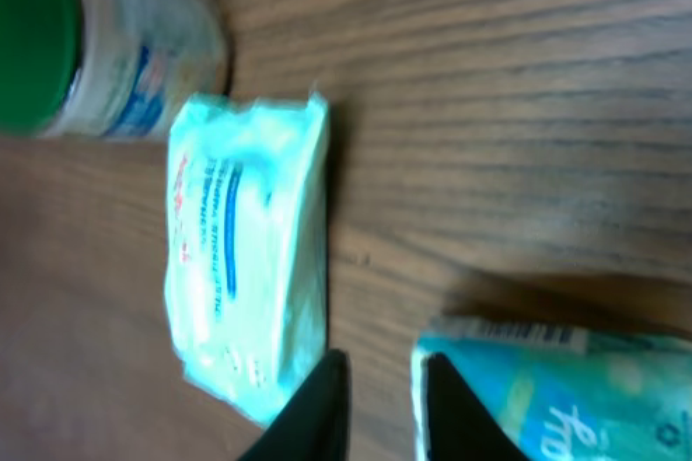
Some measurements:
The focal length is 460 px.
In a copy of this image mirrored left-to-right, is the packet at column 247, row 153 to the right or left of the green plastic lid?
left

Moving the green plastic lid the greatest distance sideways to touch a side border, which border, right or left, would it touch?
right

